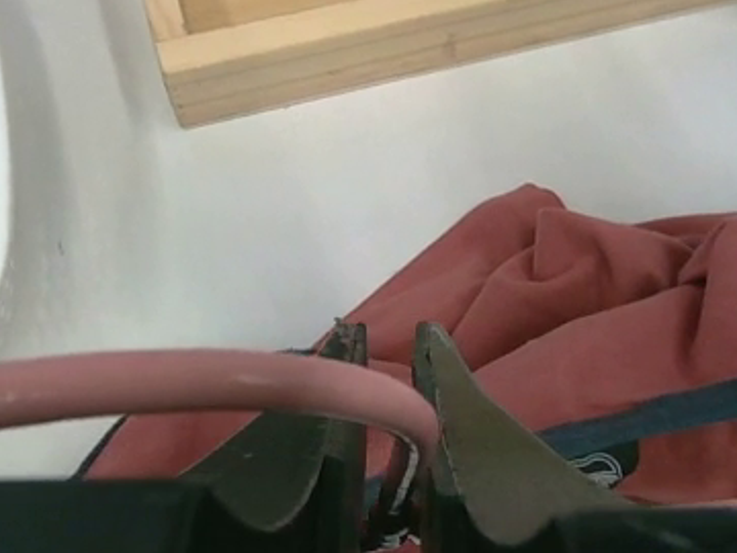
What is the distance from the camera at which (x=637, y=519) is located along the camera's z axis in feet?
0.110

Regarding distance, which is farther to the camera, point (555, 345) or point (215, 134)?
point (215, 134)

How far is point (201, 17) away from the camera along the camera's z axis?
38.5 cm

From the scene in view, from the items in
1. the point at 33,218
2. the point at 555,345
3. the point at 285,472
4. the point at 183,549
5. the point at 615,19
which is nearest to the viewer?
the point at 183,549

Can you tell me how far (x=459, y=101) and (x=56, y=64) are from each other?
0.194 m

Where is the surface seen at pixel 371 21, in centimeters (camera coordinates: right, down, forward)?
(0.1, -10.8, 33.6)

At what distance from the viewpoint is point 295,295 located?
35.4cm

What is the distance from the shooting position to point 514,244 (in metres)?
0.346

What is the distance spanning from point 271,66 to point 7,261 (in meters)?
0.138

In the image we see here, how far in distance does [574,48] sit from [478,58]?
2.03 inches

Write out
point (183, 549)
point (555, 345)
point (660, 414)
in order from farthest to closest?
point (555, 345)
point (660, 414)
point (183, 549)

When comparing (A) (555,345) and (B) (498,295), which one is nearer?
(A) (555,345)

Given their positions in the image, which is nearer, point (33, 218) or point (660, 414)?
point (660, 414)

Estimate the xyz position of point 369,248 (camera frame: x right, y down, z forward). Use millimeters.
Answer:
(1, -13, 362)

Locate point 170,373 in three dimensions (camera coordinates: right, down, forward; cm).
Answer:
(-2.1, 1.0, 8.6)

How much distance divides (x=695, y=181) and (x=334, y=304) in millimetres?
184

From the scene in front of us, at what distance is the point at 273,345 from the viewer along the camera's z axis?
0.347 m

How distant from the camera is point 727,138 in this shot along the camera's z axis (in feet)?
1.274

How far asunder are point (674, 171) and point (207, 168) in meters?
0.222

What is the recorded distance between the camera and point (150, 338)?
0.345 metres

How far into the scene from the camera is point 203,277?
1.161 feet

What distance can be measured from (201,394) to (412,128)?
0.306 m

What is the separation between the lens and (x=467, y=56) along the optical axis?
1.257 feet
